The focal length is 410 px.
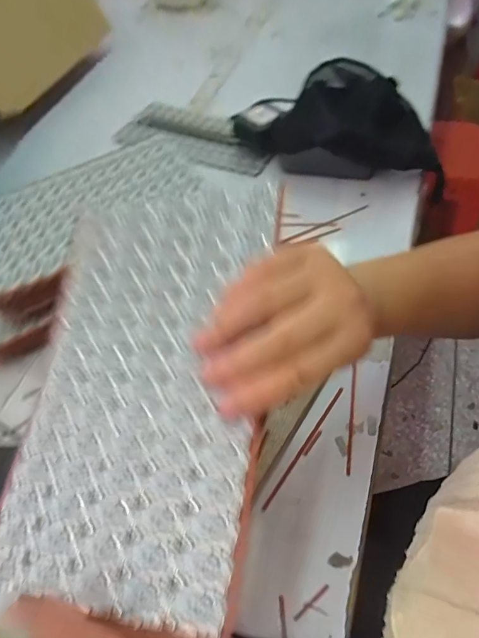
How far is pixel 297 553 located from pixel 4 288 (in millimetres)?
353

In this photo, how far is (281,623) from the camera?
26.7cm

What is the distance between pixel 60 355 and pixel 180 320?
90 millimetres

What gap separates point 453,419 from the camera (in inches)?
45.06

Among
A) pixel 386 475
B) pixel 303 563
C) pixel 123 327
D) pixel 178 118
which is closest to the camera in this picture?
pixel 123 327

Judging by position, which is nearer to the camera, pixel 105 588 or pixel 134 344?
pixel 105 588

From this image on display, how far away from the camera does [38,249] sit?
0.447 m

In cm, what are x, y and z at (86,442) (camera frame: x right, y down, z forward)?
(-9.0, 7.6, 24.6)

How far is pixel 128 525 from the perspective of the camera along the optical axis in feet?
0.688

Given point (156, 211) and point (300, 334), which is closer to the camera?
point (300, 334)

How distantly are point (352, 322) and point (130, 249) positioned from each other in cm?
16.4

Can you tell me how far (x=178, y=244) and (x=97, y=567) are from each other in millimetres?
196

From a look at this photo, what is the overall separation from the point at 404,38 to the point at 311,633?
45.90 inches

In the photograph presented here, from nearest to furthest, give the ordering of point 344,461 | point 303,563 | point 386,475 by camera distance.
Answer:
1. point 303,563
2. point 344,461
3. point 386,475

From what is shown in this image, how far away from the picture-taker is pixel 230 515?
0.630 ft

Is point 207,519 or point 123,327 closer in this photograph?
point 207,519

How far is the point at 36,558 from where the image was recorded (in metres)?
0.218

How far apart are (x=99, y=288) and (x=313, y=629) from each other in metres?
0.291

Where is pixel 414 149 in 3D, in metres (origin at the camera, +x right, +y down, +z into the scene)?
(0.241, -0.224, 0.574)

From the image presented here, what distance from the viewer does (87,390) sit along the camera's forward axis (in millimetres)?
263

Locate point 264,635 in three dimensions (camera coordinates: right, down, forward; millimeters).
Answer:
(17, 230, 260)

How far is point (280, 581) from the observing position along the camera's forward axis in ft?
0.955

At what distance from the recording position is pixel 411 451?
109.6 cm
